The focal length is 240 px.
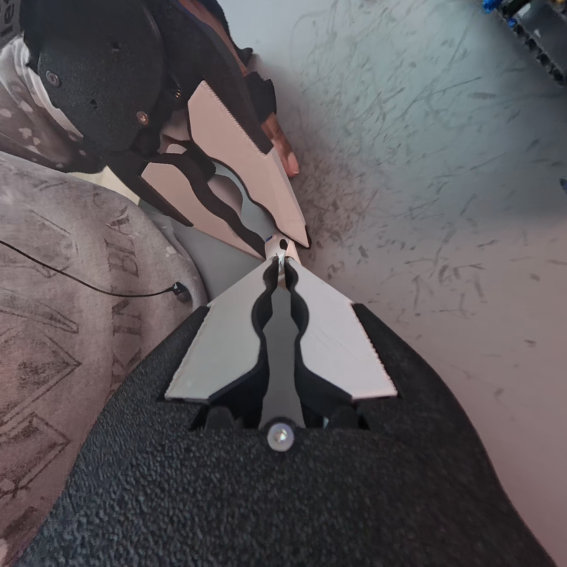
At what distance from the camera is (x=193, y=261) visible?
26.5 centimetres

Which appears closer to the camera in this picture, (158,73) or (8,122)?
(158,73)

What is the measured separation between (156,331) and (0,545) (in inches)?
5.43

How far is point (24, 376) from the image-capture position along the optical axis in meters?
0.156

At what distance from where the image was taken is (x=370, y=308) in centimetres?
14.5

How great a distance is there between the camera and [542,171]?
0.097 m

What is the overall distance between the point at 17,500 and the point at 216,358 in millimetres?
180

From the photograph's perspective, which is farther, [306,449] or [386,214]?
[386,214]

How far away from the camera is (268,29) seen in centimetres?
17.9

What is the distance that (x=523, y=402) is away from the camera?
0.346 ft

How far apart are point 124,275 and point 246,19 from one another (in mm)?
240

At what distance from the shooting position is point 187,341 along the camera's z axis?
7.9cm

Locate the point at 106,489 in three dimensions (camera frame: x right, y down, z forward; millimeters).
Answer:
(-33, 38, 44)

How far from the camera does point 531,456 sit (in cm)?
10.5

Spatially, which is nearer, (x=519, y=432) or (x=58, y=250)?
(x=519, y=432)

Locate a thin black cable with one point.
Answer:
(77, 280)

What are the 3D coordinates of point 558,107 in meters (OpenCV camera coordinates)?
(0.108, -0.069, 0.094)

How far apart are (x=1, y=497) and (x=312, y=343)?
20.4 cm
